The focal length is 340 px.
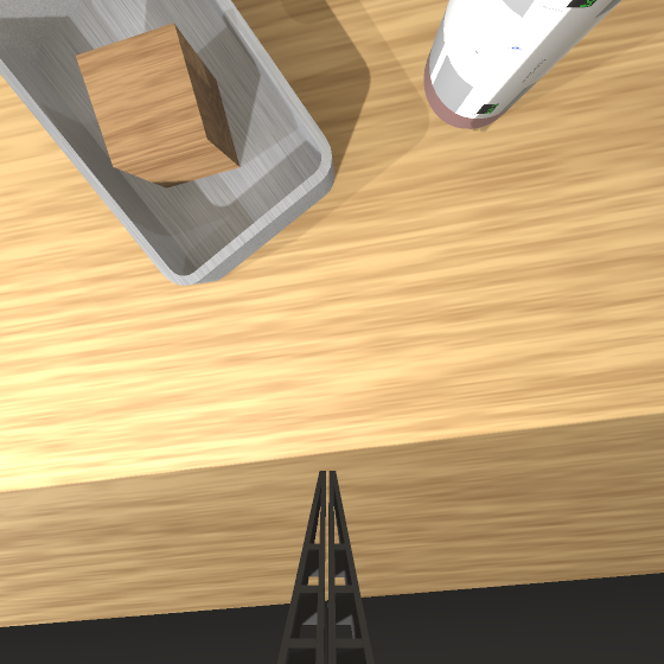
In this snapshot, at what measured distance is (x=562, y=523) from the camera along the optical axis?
24.9 cm

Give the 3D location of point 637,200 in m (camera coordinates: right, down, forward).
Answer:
(0.183, -0.078, 0.203)

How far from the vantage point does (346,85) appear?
0.199 m

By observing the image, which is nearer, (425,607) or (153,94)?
(153,94)

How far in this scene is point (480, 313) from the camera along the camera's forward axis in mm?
222

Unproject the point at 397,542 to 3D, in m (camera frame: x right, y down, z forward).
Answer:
(0.050, 0.161, 0.260)

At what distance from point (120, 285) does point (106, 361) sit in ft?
0.186

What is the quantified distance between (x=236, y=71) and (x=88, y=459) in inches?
11.35

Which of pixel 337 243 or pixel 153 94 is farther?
pixel 337 243

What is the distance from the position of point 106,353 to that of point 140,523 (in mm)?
139

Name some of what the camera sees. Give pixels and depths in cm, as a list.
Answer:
- tray (248,104): 20.1 cm
- cube (159,108): 15.9 cm

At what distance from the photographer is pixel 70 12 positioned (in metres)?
0.196

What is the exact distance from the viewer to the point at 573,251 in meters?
0.211

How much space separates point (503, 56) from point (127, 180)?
0.212 metres

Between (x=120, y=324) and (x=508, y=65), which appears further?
(x=120, y=324)

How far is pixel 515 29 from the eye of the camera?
11.9cm

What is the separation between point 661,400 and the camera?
22.7 centimetres

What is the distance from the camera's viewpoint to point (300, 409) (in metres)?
0.242
